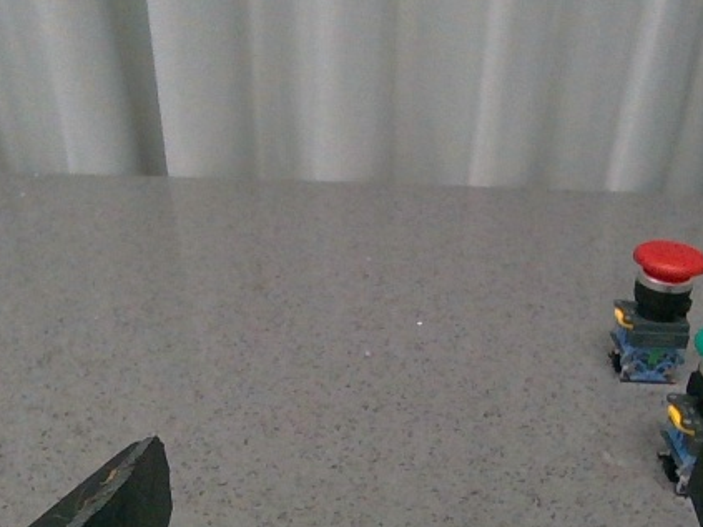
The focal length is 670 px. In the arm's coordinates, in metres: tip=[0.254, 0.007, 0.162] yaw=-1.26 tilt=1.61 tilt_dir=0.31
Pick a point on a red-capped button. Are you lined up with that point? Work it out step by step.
Red-capped button: at (668, 261)
Going straight down, the gripper lands: below the image
Gap right in the image ~ 0.157 m
Gap up in the image ~ 0.240 m
Image right, in the arm's axes = (cos(yaw), sin(yaw)) = (cos(-1.26), sin(-1.26)) = (0.306, -0.952)
Image up, in the arm's axes = (-sin(yaw), cos(yaw)) = (0.952, 0.306)
Move = gap right * image right + gap up * image up = 0.157 * (0.306, -0.952) + 0.240 * (0.952, 0.306) = (0.277, -0.076) m
Goal = tip + move = (0.254, 0.007) + (0.277, -0.076) = (0.531, -0.069) m
Distance to move = sqrt(0.277**2 + (-0.076)**2) = 0.287 m
Lined up (within 0.02 m)? 0.287 >= 0.02, so no
